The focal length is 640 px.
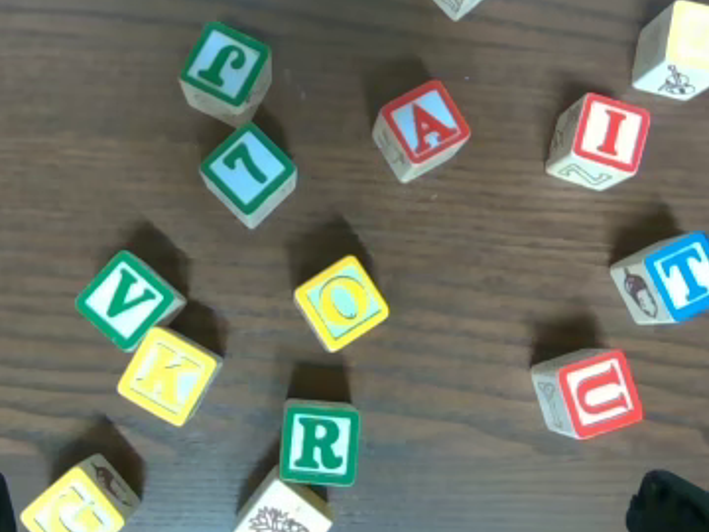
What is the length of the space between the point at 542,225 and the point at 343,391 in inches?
4.72

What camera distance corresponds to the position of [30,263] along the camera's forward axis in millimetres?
276

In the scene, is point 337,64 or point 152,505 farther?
point 337,64

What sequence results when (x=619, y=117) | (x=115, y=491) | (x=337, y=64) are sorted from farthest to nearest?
(x=337, y=64)
(x=619, y=117)
(x=115, y=491)

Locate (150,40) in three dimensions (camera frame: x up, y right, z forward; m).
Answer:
(0.105, -0.095, 0.294)

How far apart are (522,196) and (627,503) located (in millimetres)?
147

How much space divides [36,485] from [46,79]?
18.2cm

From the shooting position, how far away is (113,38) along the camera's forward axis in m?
0.29

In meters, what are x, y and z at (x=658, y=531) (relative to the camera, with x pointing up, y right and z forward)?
(-0.036, 0.041, 0.087)

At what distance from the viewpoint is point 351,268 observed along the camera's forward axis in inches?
10.28

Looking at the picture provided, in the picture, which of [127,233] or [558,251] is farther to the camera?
[558,251]

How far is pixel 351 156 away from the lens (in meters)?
0.30

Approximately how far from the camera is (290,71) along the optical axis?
0.30 meters

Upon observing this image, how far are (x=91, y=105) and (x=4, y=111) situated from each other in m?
0.04

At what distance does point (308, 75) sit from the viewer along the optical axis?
300 millimetres

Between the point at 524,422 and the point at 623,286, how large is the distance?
76 mm

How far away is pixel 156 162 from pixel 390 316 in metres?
0.13

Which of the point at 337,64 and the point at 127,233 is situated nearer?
the point at 127,233

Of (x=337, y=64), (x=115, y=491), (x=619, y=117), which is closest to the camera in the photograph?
(x=115, y=491)

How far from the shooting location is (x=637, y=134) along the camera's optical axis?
28.2cm

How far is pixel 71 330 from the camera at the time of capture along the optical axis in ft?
0.90

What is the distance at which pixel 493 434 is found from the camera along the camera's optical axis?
28.9 centimetres

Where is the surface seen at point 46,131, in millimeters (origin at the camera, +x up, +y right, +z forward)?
(61, -140, 284)
